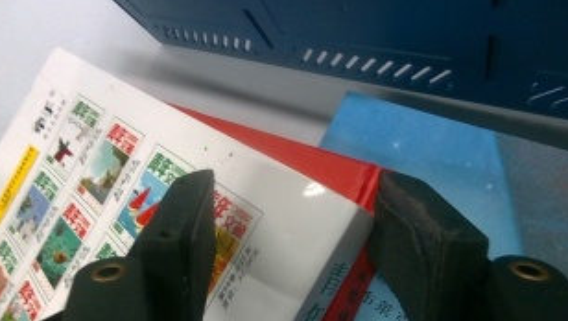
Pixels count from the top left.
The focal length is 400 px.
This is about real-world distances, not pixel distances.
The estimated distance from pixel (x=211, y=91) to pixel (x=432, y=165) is 118 mm.
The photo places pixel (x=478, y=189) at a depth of 107 mm.
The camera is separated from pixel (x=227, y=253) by 95 mm.
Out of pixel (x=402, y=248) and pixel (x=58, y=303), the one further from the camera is pixel (x=58, y=303).
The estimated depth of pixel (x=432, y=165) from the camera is 116 mm.
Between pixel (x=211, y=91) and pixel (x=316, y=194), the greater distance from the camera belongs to pixel (x=211, y=91).
